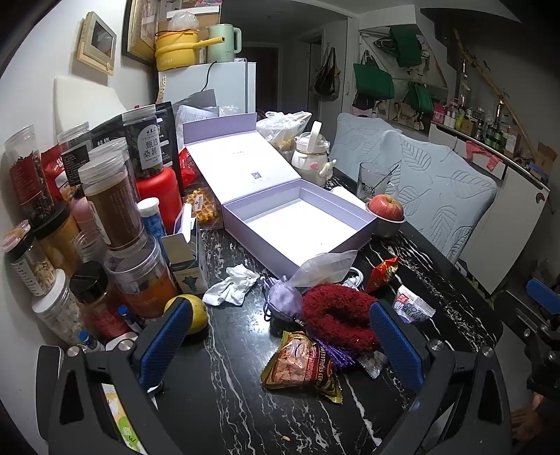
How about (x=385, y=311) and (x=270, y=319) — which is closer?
(x=385, y=311)

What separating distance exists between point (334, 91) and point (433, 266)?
2228 mm

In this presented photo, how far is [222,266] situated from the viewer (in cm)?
36.3

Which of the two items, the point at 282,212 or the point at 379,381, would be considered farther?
the point at 282,212

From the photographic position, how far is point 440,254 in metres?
0.400

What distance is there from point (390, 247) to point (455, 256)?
0.297 metres

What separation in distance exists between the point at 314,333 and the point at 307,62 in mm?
3529

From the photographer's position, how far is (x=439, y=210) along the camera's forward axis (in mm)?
519

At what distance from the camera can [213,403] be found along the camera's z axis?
0.184 meters

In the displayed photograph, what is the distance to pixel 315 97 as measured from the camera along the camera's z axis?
2.579m

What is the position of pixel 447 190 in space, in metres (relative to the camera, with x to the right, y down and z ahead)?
(0.514, -0.143, 0.499)

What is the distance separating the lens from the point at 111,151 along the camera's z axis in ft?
0.617

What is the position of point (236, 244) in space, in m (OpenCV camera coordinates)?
(-0.083, 0.016, 0.411)

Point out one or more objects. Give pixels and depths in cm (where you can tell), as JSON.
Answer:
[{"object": "crumpled white tissue", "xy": [232, 284], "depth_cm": 31.4}, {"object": "yellow lemon", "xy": [196, 313]}, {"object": "clear plastic bag", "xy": [321, 266]}, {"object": "fuzzy dark red sock", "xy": [337, 315], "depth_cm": 21.8}, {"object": "steel bowl", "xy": [387, 227], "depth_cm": 40.4}, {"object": "black marble table", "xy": [245, 403], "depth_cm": 19.0}]

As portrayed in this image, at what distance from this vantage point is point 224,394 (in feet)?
0.640

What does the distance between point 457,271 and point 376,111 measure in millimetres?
2036

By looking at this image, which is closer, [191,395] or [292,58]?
[191,395]

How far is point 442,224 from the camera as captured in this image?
20.04 inches
